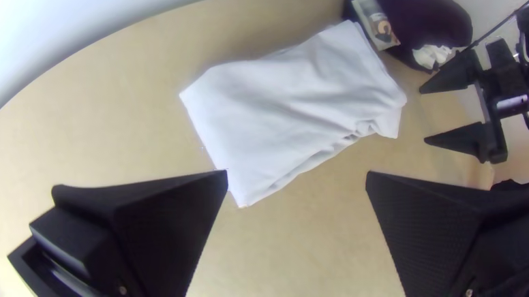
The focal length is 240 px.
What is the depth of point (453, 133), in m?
0.22
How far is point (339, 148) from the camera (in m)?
0.34
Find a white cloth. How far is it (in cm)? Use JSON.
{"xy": [283, 107], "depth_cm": 28.4}
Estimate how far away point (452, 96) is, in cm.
55.9
